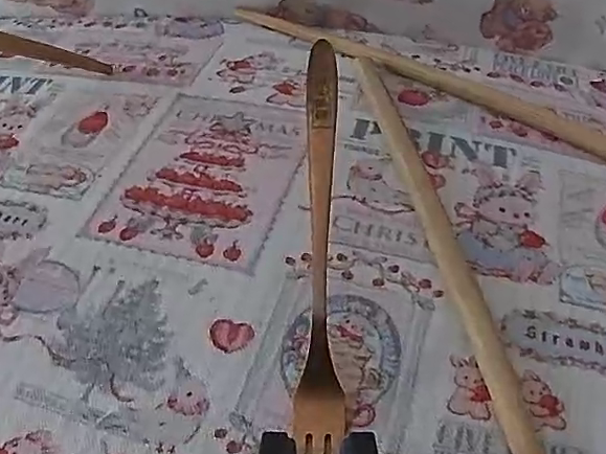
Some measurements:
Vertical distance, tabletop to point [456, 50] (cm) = 0
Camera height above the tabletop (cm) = 13
